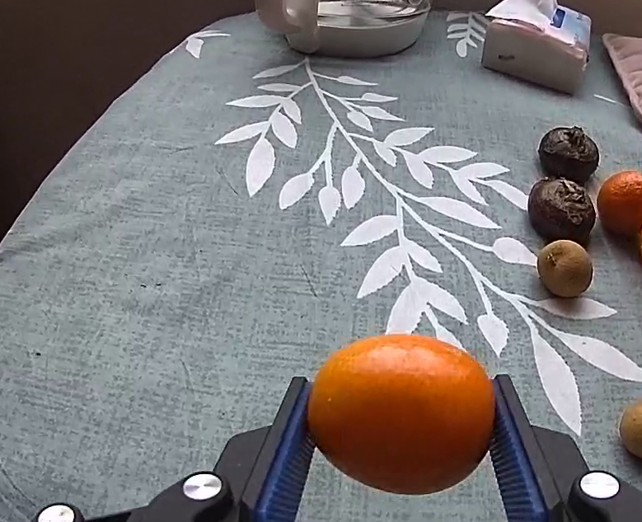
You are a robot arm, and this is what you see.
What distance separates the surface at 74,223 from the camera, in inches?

Around 10.1 in.

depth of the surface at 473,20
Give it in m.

Roughly 0.510 m from the viewpoint.

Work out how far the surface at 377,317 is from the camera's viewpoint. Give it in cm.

I'd estimate 22.3 cm.

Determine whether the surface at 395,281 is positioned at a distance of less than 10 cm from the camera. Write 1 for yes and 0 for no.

0

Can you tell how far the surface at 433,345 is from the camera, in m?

I'd estimate 0.108 m.

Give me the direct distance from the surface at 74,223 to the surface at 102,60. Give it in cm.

My estimate is 54.5 cm.

